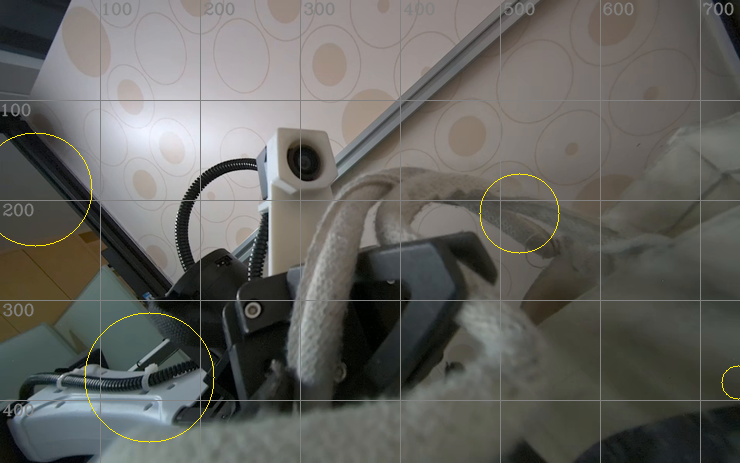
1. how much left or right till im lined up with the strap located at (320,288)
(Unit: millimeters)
Left by 15 mm
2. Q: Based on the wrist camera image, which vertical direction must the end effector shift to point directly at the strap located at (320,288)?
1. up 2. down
1
